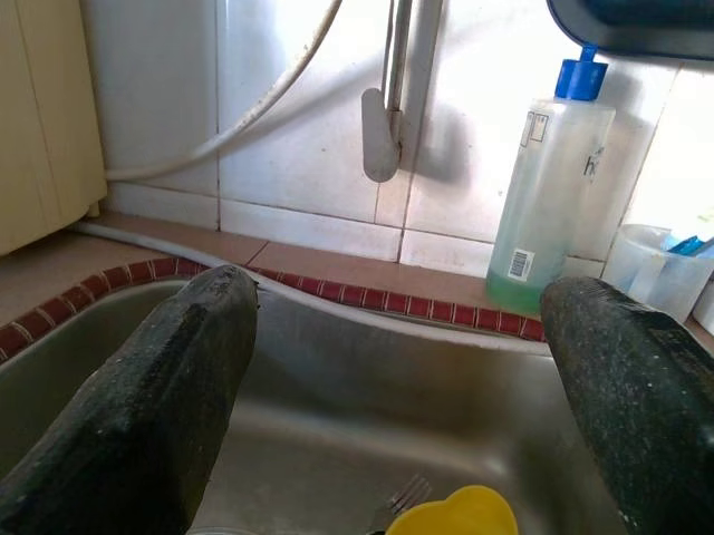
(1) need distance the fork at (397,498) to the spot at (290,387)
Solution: 136mm
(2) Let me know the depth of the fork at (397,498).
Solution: 378mm
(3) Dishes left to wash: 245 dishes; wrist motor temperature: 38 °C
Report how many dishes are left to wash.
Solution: 245 dishes
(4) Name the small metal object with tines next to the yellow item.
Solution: It is a fork.
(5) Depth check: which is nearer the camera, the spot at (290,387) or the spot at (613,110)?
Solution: the spot at (613,110)
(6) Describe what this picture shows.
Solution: Two dark gripper fingers reach over a metal sink holding a fork and a yellow object, with a bottle of green liquid and a white tiled wall behind.
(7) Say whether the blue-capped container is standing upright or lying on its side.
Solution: It is standing upright.
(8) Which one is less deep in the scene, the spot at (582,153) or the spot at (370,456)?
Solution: the spot at (582,153)
